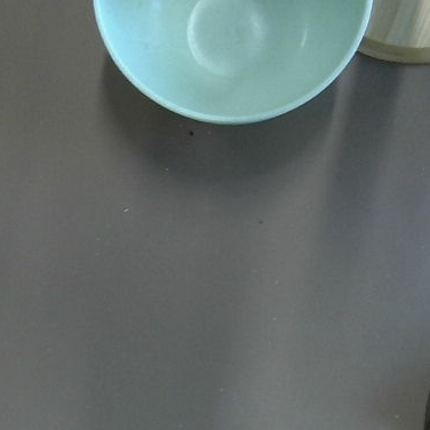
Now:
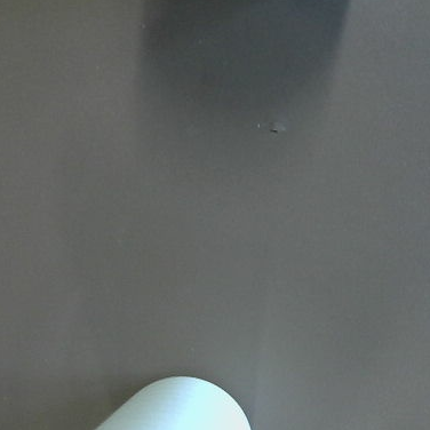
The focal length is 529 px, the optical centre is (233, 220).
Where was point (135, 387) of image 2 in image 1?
out of view
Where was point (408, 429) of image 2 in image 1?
out of view
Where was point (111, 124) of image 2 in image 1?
out of view
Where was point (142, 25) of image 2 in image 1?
out of view
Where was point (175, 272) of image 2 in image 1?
out of view
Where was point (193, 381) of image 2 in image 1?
out of view
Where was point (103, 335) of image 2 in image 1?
out of view
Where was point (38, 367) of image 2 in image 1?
out of view
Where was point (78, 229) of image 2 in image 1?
out of view
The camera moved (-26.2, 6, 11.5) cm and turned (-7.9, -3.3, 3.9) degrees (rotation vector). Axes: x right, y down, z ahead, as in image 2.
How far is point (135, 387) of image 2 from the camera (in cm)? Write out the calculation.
Same point in image 1: out of view, so can't triangulate
Depth ≈ 22.6 cm
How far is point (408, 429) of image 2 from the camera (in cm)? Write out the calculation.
Same point in image 1: out of view, so can't triangulate
Depth ≈ 21.8 cm
